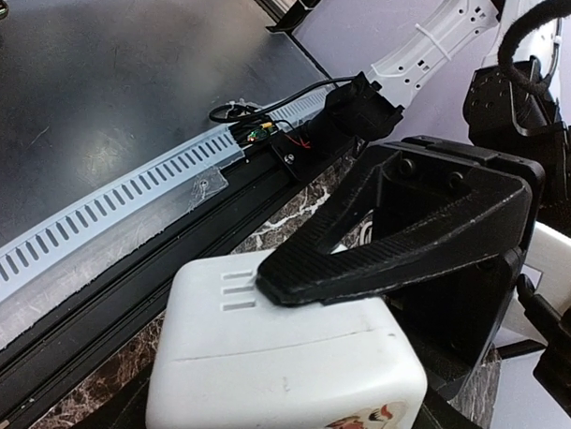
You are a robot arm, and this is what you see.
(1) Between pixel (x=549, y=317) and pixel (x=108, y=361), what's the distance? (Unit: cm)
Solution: 28.7cm.
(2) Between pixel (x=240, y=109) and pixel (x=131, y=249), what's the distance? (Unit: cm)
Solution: 25.0cm.
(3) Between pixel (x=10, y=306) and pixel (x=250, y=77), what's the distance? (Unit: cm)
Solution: 44.6cm.
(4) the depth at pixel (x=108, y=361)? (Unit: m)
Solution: 0.217m.
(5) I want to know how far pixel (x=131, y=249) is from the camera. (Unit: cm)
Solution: 26.7cm.
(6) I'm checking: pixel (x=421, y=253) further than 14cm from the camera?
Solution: No.
